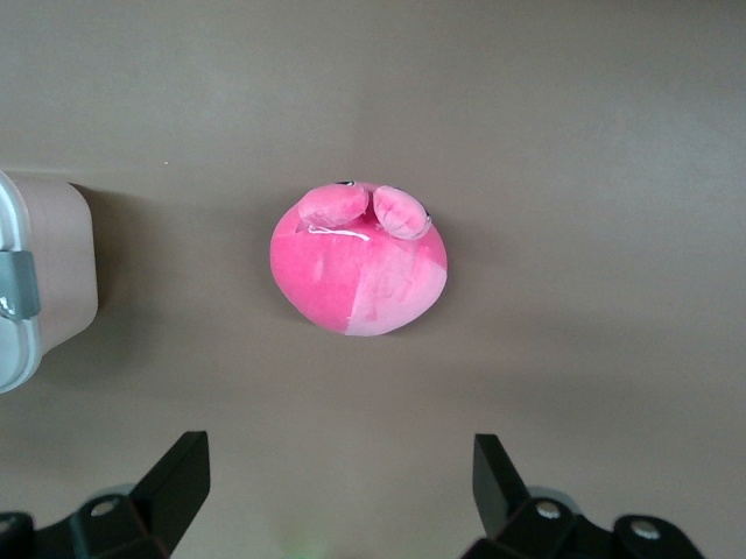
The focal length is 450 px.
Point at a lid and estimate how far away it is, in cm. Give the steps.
Pixel: (19, 290)
Edge pixels: (20, 195), (20, 383)
Apparent size = 383 - 195 = 188 px
True size ≈ 19.0 cm
Depth = focal length * true size / apparent size = 450 * 19.0 / 188 = 45.5 cm
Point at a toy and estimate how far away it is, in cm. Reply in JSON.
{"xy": [356, 250], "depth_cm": 41.3}
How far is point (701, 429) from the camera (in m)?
0.573
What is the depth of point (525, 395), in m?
0.575
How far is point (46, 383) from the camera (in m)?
0.605
